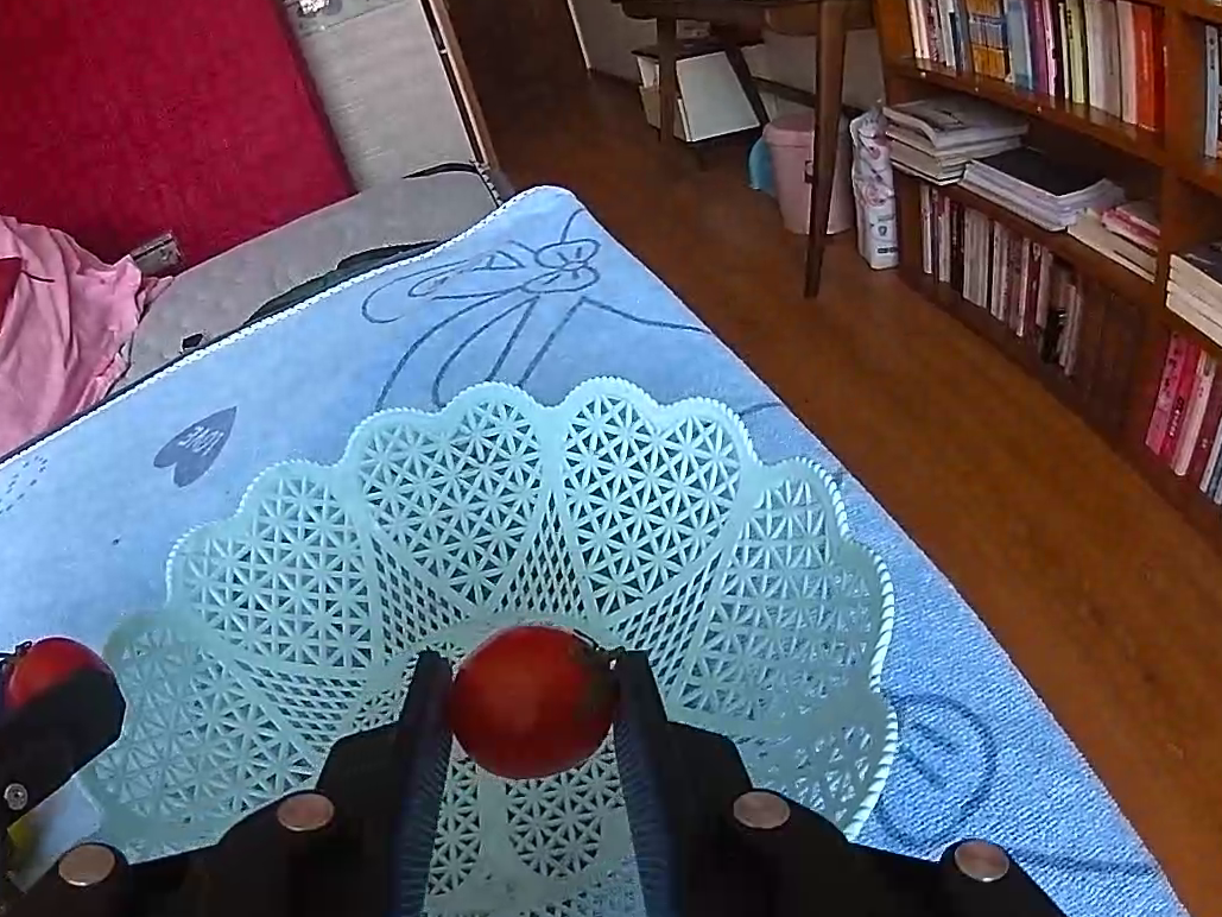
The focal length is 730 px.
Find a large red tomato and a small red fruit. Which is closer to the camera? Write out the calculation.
Large red tomato: at (531, 702), depth ~ 11.0 cm
Small red fruit: at (36, 665), depth ~ 13.6 cm
Depths: 11.0 < 13.6
Closer to the camera: large red tomato
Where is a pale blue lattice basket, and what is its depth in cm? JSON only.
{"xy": [630, 520], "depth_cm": 23.9}
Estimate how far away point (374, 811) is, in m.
0.080
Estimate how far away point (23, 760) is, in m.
0.107
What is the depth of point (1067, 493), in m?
1.028
